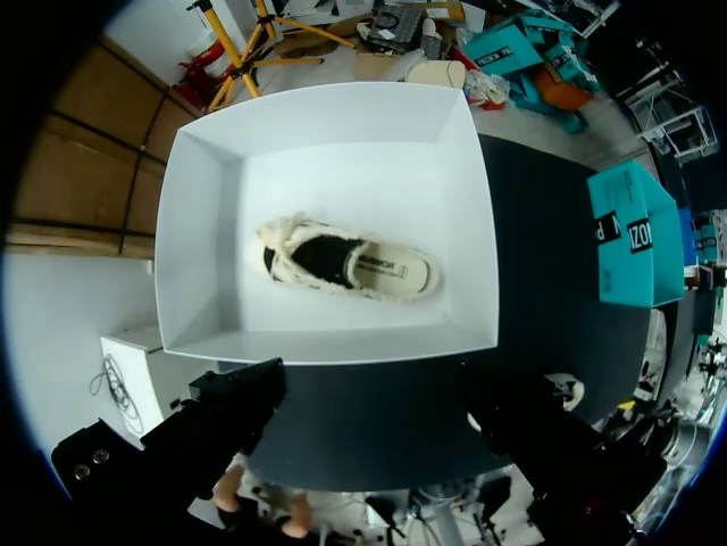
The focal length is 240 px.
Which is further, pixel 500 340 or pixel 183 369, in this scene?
pixel 183 369

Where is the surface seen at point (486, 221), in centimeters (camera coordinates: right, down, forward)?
(11.5, -5.8, 21.4)

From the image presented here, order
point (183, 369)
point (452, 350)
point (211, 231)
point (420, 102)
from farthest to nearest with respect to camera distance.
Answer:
point (183, 369)
point (211, 231)
point (420, 102)
point (452, 350)

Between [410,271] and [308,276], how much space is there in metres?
0.134

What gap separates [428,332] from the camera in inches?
11.66

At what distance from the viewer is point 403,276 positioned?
1.034 feet

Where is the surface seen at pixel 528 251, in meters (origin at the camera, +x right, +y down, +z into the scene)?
(0.273, -0.047, 0.348)

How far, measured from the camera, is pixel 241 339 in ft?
0.947

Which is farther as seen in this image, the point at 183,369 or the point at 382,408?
the point at 183,369

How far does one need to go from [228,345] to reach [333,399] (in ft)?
0.605

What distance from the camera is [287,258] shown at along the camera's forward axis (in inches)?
10.50

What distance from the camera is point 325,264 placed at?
275 millimetres

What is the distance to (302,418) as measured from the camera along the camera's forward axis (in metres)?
0.345

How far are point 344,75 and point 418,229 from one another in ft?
4.527

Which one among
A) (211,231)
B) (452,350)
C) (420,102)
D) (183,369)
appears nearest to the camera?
(452,350)

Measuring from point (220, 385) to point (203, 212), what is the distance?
342 mm

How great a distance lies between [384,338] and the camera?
284 millimetres

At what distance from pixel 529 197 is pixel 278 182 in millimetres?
434

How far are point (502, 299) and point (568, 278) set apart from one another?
0.174 metres

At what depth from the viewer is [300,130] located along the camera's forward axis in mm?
290

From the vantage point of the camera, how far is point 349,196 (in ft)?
1.119

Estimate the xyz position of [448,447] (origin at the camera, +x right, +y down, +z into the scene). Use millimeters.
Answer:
(144, 312, 349)
